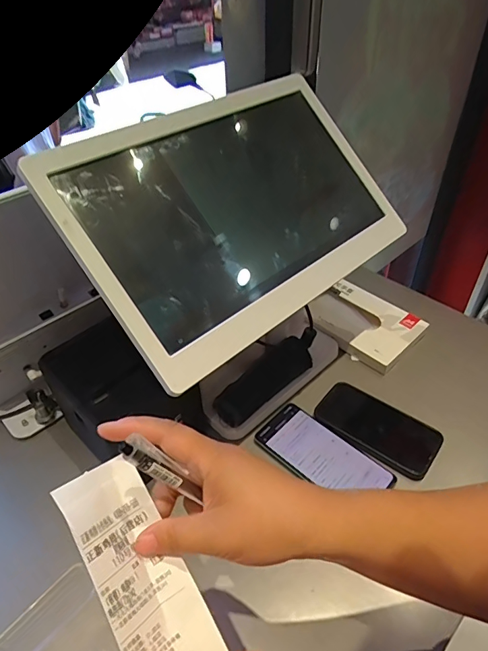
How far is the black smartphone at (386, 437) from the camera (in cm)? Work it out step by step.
Edge pixels: (322, 399), (434, 460)
Real size across the view ≈ 16.4 cm
Size in the image = √((434 - 322)² + (460 - 399)²) = 128 px
Focal length ≈ 440 px
Distance = focal length × real size / size in the image = 440 × 16.4 / 128 = 56.4 cm
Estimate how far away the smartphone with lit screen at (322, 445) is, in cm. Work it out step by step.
Edge pixels: (278, 411), (388, 488)
Real size across the view ≈ 16.2 cm
Size in the image = √((388 - 278)² + (488 - 411)²) = 134 px
Distance = focal length × real size / size in the image = 440 × 16.2 / 134 = 53.2 cm
